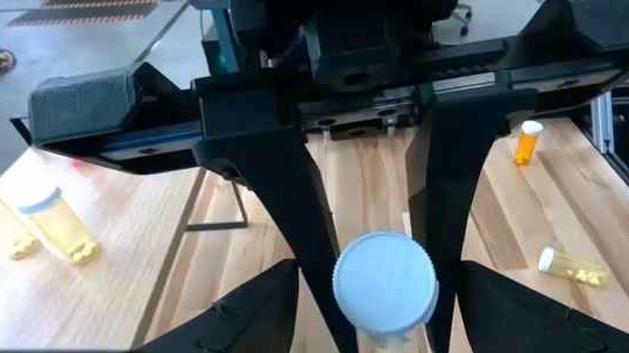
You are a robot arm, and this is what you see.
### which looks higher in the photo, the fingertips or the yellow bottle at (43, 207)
the yellow bottle at (43, 207)

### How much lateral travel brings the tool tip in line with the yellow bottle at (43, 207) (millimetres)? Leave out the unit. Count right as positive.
-210

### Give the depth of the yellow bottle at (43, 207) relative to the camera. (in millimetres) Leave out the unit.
242

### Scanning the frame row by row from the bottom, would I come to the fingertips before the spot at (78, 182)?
yes

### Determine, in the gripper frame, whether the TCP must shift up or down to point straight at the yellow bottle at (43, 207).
down

